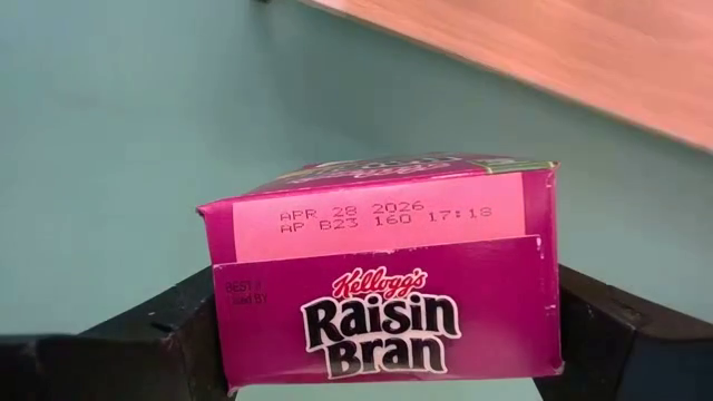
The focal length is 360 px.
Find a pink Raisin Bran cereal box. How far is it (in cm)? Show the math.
Position in the image: (384, 255)
Edges: (214, 278), (556, 261)
Span in pixels = sqrt((556 - 214)**2 + (278 - 261)**2) = 342 px
True span ~ 6.6 cm
Distance = focal length * true span / span in pixels = 360 * 6.6 / 342 = 6.9 cm
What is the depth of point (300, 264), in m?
0.069
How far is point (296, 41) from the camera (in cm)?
20.2
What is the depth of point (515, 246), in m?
0.067
